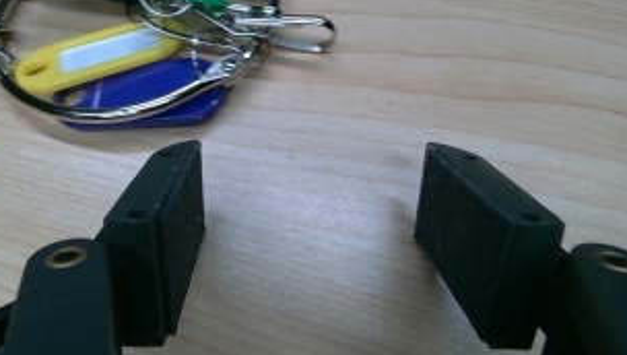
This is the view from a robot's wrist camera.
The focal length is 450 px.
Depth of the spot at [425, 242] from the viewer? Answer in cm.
I'd estimate 10.9 centimeters.

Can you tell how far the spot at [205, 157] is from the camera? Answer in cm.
It's roughly 11.7 centimeters from the lens.

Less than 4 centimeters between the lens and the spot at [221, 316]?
No.

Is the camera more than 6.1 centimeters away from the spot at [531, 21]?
Yes.

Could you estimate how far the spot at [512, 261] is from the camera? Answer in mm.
I'd estimate 70 millimeters.

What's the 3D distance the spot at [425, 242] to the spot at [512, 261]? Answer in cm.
It comes to 3.9 centimeters.

